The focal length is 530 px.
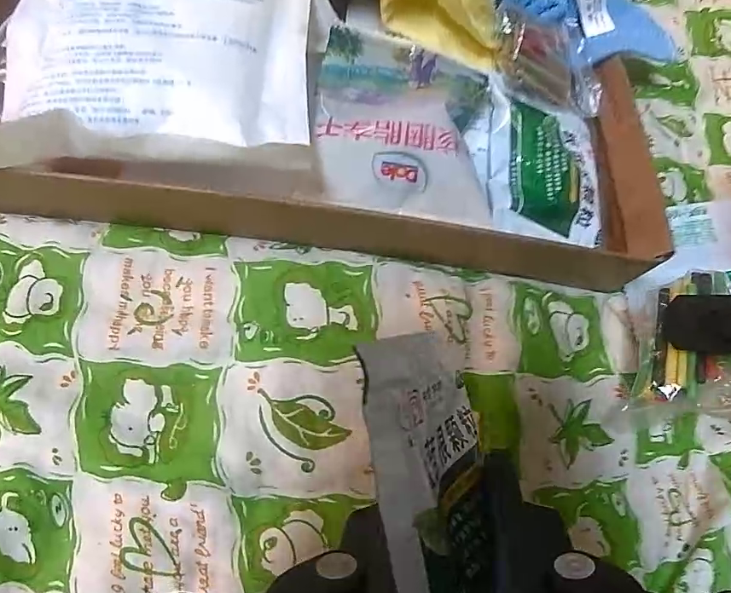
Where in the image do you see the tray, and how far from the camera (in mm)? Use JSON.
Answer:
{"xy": [239, 205], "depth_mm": 161}

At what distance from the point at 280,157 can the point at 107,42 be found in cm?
7.4

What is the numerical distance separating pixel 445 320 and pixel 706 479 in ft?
0.404

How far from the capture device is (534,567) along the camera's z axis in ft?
0.236

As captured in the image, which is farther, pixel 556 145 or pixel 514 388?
pixel 556 145

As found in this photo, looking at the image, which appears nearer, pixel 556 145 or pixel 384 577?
pixel 384 577

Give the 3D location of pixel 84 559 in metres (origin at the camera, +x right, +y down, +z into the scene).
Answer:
(-0.084, 0.072, 0.122)

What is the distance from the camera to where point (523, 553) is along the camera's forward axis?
0.075 metres

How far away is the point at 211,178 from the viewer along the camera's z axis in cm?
15.1

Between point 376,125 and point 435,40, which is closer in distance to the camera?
point 376,125

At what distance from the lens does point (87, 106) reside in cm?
13.8

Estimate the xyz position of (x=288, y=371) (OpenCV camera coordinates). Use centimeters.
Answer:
(-2.3, 2.2, 15.7)

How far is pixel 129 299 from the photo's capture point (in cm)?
15.7

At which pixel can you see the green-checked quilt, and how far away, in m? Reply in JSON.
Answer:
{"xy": [51, 435], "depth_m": 0.132}

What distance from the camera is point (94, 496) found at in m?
0.130

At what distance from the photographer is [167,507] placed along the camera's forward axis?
134mm

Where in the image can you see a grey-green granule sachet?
[431, 444]

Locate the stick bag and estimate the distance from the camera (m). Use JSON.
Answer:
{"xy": [680, 359], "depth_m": 0.154}

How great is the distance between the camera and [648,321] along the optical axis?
0.193 metres

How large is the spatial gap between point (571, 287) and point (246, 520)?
5.73 inches

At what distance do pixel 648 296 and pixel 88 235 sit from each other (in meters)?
0.219
